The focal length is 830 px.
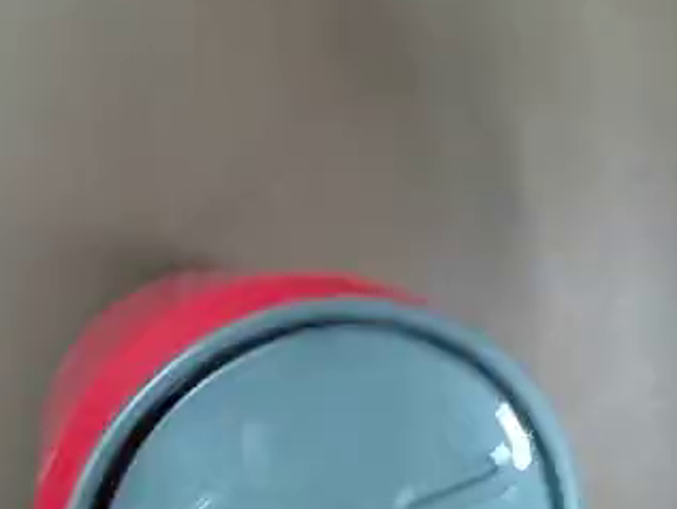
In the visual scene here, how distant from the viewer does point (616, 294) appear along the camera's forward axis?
516 millimetres

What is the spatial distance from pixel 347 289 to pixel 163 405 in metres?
0.064

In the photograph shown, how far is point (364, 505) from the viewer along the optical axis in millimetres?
242

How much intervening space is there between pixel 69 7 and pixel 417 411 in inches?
11.53

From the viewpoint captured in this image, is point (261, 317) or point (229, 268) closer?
point (261, 317)

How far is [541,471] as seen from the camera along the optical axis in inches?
9.98

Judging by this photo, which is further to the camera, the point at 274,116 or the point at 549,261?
the point at 549,261

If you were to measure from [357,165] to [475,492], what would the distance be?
249mm

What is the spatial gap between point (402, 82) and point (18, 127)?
0.208 m

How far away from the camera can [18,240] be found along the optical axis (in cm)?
40.8

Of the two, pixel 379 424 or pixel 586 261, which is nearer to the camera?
pixel 379 424

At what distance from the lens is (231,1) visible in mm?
448

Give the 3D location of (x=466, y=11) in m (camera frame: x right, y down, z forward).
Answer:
(0.072, -0.137, 0.491)

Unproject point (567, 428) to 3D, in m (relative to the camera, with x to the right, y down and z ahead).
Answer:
(0.138, 0.106, 0.502)

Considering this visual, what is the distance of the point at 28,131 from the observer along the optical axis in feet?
1.353

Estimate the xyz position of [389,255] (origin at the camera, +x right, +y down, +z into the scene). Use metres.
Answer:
(0.028, 0.001, 0.470)

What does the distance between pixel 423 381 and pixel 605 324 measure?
30.3cm

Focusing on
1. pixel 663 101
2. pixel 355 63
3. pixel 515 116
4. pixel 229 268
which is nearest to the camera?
pixel 229 268

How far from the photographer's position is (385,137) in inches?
18.60

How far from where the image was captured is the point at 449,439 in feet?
0.806

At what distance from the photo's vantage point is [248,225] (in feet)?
1.462

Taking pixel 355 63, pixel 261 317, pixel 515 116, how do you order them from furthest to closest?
pixel 515 116 → pixel 355 63 → pixel 261 317

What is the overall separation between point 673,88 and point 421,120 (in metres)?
0.171
